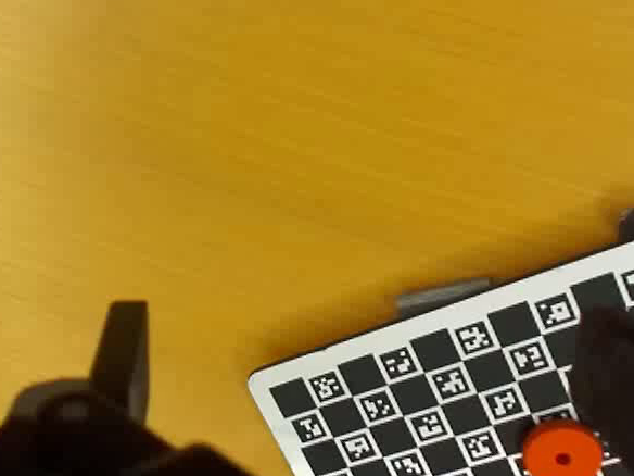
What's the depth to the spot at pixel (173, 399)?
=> 18.4 inches
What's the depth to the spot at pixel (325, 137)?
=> 16.2 inches
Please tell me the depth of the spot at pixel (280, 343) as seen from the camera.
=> 17.6 inches
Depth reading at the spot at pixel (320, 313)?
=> 17.3 inches
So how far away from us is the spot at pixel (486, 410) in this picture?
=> 16.8 inches
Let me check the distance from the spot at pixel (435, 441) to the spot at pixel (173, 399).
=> 5.9 inches
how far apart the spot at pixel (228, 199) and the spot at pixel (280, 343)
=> 3.4 inches
